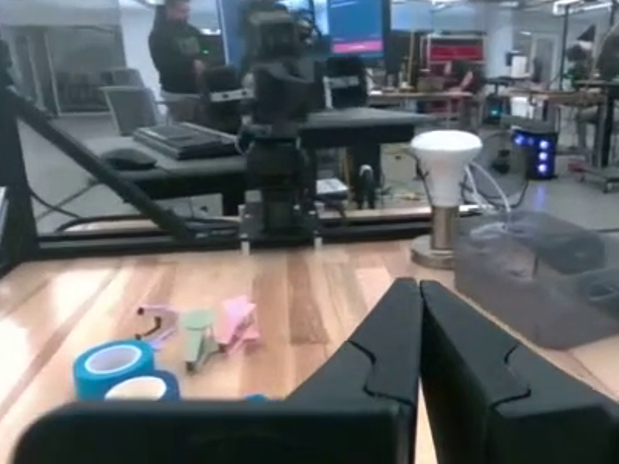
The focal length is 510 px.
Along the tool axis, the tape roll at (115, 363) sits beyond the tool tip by 10.1 inches.
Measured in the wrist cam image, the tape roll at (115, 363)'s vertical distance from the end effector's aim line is 8.4 inches down.
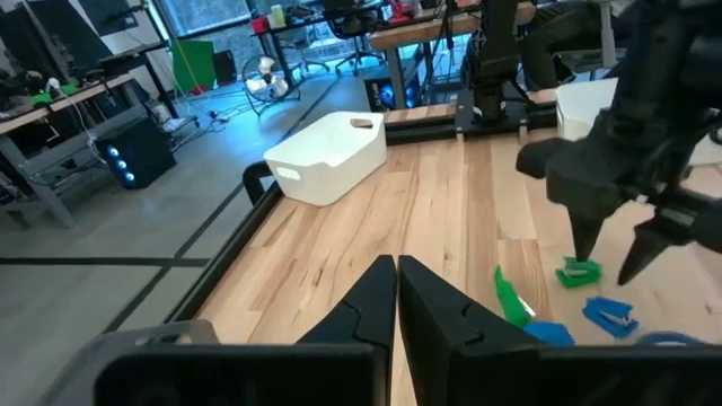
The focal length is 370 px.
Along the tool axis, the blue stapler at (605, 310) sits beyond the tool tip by 6.4 inches.
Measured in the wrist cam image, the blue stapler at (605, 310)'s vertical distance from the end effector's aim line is 5.2 inches down.
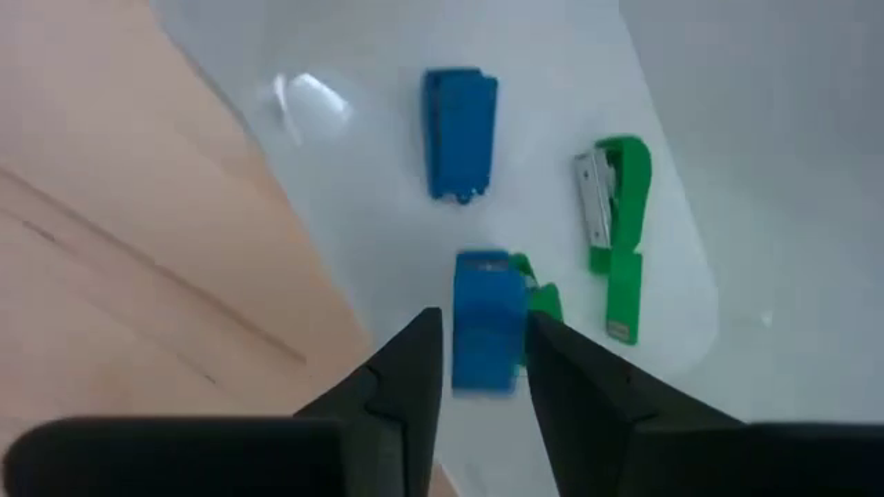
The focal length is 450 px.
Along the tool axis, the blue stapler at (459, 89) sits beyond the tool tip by 1.6 inches.
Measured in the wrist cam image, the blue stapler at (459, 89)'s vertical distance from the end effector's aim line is 2.1 inches up.
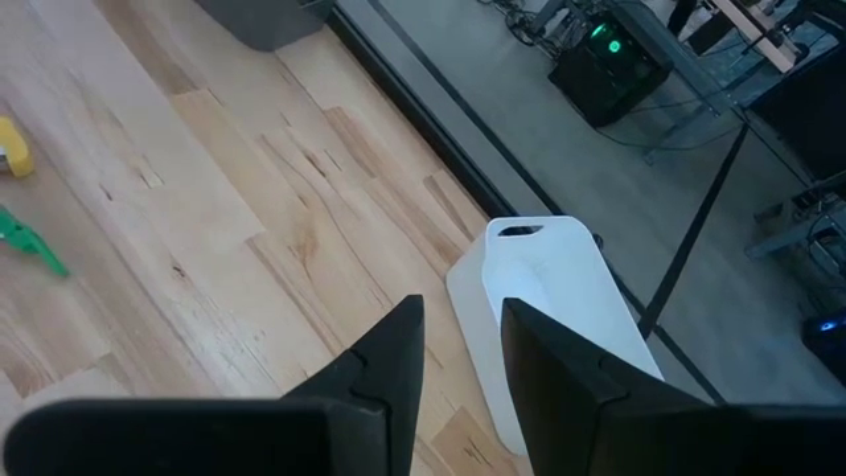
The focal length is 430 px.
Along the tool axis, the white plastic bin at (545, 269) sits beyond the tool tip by 12.6 inches.
